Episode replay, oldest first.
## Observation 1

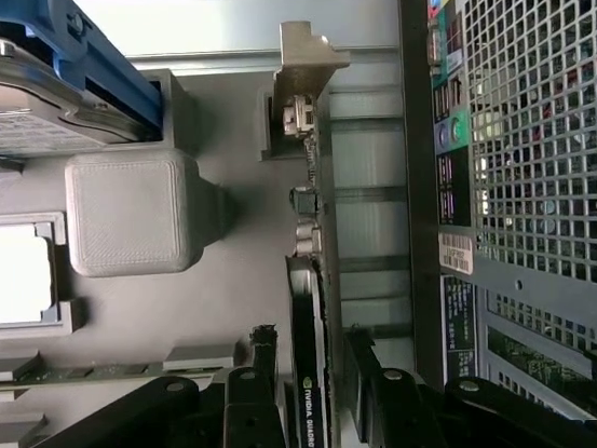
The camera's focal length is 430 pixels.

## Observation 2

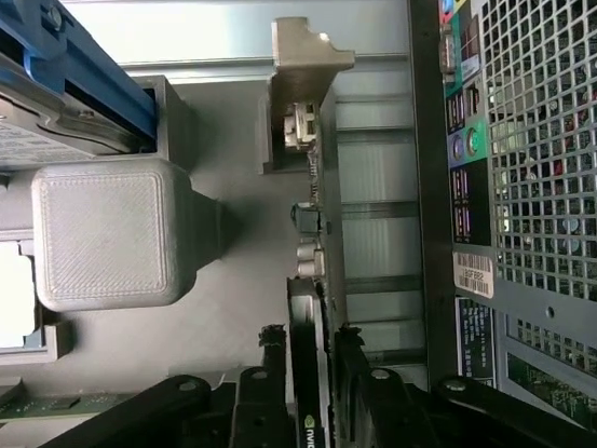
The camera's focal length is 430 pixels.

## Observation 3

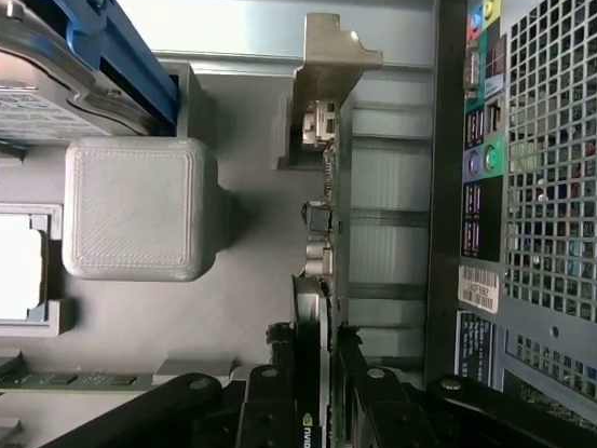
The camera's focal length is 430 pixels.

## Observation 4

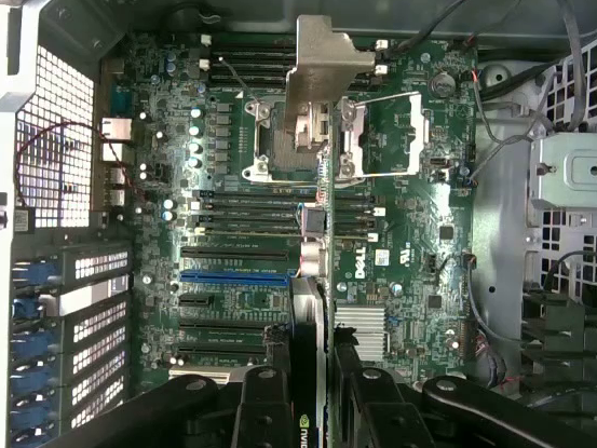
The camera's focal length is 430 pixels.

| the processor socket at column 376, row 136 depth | 358 millimeters |
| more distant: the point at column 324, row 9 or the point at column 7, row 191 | The point at column 324, row 9 |
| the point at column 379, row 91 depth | 357 millimeters |
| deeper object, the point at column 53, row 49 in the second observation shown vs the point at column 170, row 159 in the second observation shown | The point at column 170, row 159 in the second observation shown |
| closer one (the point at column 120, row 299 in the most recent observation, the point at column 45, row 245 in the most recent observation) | The point at column 45, row 245 in the most recent observation |
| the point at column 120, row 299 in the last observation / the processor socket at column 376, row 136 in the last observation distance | 248 millimeters |
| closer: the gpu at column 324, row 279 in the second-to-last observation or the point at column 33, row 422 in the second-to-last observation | The gpu at column 324, row 279 in the second-to-last observation |
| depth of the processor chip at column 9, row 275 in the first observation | 214 millimeters |
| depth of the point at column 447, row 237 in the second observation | 214 millimeters |
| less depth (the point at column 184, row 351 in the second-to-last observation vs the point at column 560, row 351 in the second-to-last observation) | The point at column 560, row 351 in the second-to-last observation |
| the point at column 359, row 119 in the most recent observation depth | 346 millimeters |
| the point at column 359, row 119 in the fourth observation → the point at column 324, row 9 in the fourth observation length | 87 millimeters |
